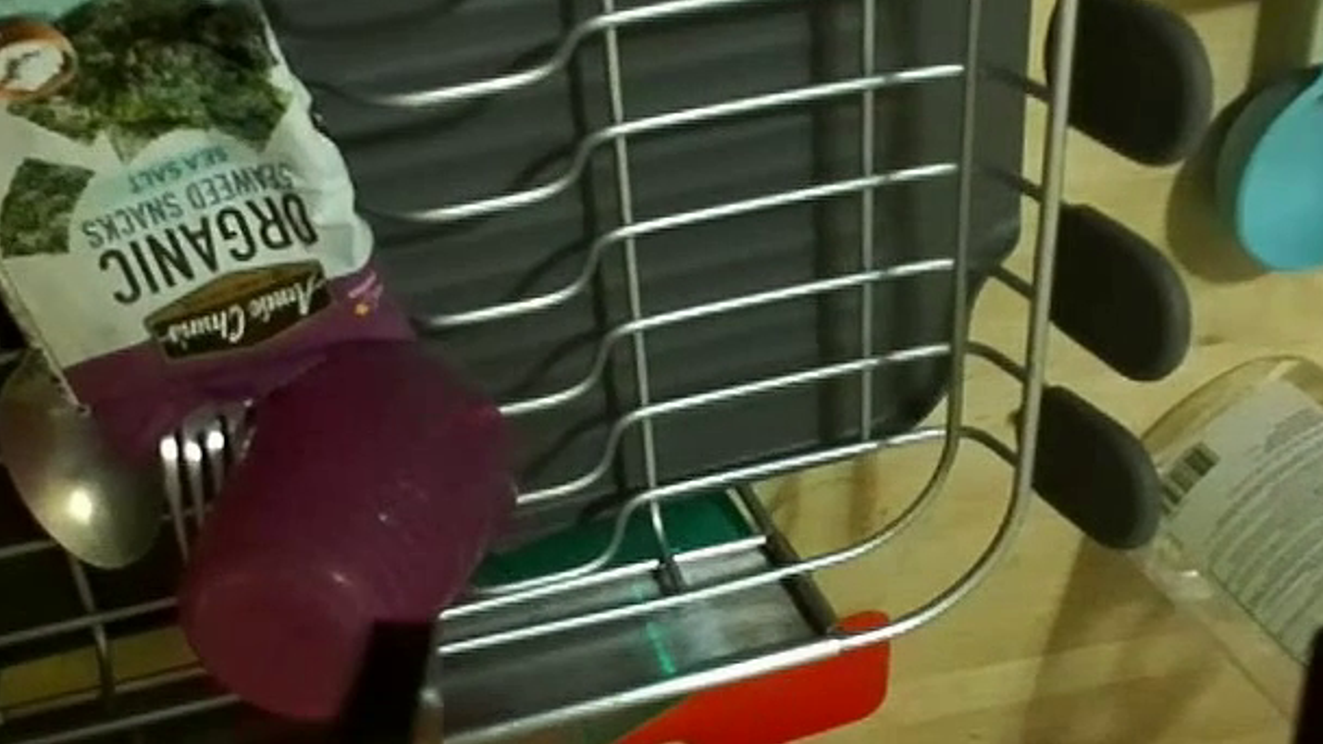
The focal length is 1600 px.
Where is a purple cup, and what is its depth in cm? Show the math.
Pixel: (360, 514)
Endpoints: (209, 672), (459, 379)
Span in pixels = sqrt((459 - 209)^2 + (672 - 379)^2) = 385 px
True span: about 10.0 cm
Distance = focal length * true span / span in pixels = 1600 * 10.0 / 385 = 41.6 cm
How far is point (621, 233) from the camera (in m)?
0.468
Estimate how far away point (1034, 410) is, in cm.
43.3
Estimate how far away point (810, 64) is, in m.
0.466
